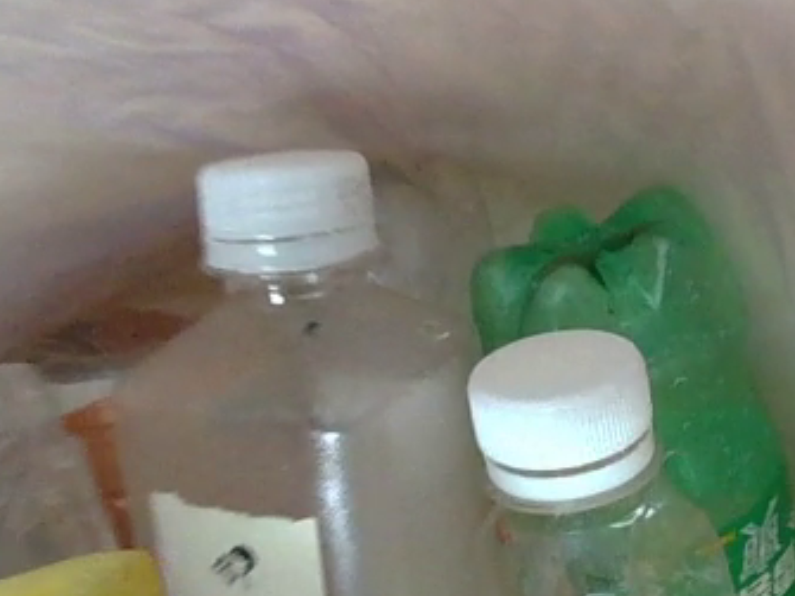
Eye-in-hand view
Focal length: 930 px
> Suppose you tipped the photo onto its side so its top edge faced right. Which of the white ribbed cap at pixel (x=558, y=400) or the green bottle at pixel (x=649, y=276) would sit nearer the right edge?
the green bottle
> With a gradient filter shading the upper part of the frame, which of the white ribbed cap at pixel (x=558, y=400) or the green bottle at pixel (x=649, y=276) receives heavier shading?
the green bottle
